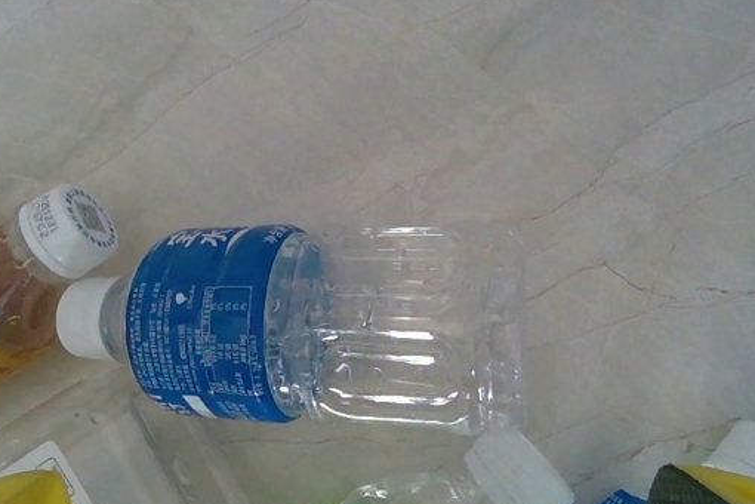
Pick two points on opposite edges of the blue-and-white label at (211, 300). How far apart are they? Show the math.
Physical span ≈ 5.9 cm
Opposite edges: (205, 416), (216, 228)
Span in pixels = √((216 - 205)² + (416 - 228)²) = 188 px
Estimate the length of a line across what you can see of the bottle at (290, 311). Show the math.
Physical span ≈ 5.9 cm
Opposite edges: (290, 227), (290, 418)
Span in pixels = 418 - 227 = 191 px
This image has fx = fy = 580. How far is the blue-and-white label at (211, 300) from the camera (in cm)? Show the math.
Distance = focal length × physical span / span in pixels = 580 × 5.9 / 188 = 18.2 cm
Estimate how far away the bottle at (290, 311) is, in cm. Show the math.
Distance = focal length × physical span / span in pixels = 580 × 5.9 / 191 = 17.9 cm
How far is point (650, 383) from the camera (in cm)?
20.5
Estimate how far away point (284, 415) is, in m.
0.177
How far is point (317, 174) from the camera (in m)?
0.227
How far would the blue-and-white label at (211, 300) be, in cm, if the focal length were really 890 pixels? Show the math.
Distance = focal length × physical span / span in pixels = 890 × 5.9 / 188 = 27.9 cm
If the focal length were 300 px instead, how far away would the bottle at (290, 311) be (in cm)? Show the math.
Distance = focal length × physical span / span in pixels = 300 × 5.9 / 191 = 9.3 cm
